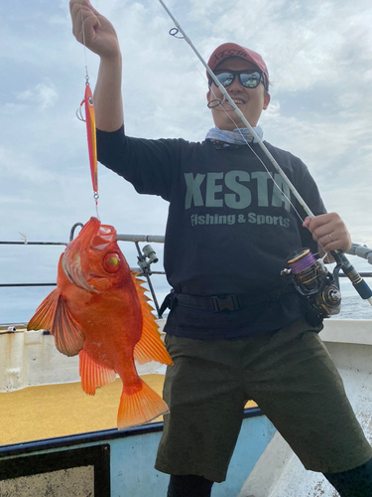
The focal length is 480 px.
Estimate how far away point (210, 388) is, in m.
1.094
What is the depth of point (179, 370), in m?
1.118
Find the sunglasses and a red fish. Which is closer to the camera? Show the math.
Sunglasses: at (243, 78), depth ≈ 135.2 cm
Red fish: at (103, 321), depth ≈ 88.1 cm
Compare the depths: 88.1 < 135.2
Closer: red fish
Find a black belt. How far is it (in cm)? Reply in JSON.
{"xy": [219, 300], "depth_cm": 112.9}
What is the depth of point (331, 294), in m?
1.151
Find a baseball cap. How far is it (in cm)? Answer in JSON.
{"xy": [236, 53], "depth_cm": 137.5}
